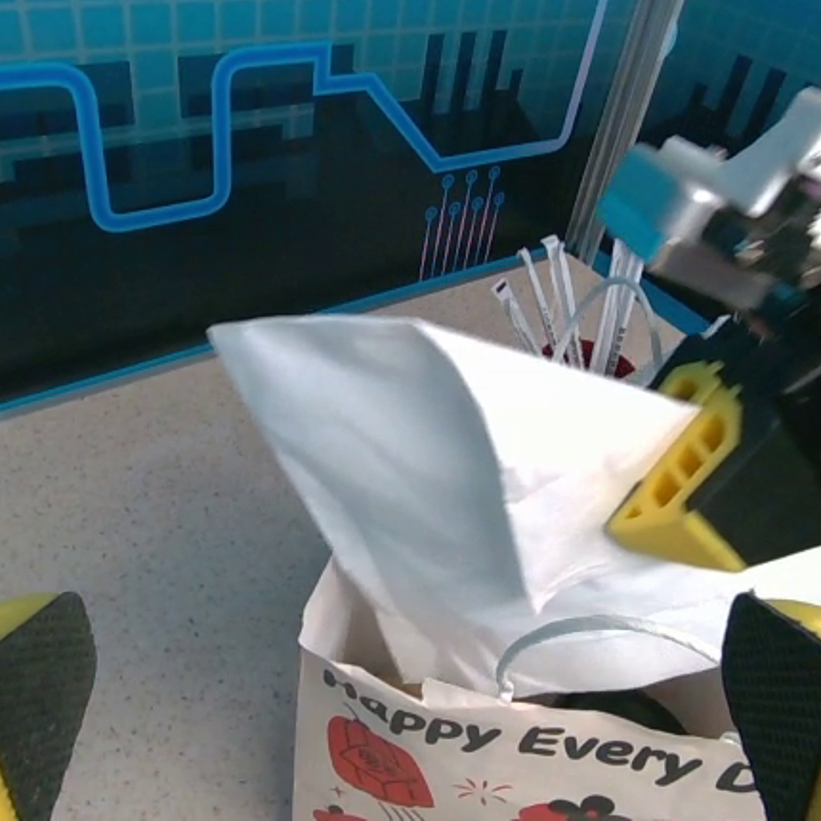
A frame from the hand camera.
Q: how far the white paper located at (438, 459) from gripper fingers
Report lengths in mm. A rough figure will do. Reply in plain English.
A: Measured from the fingertips, the white paper located at (438, 459) is 136mm away.
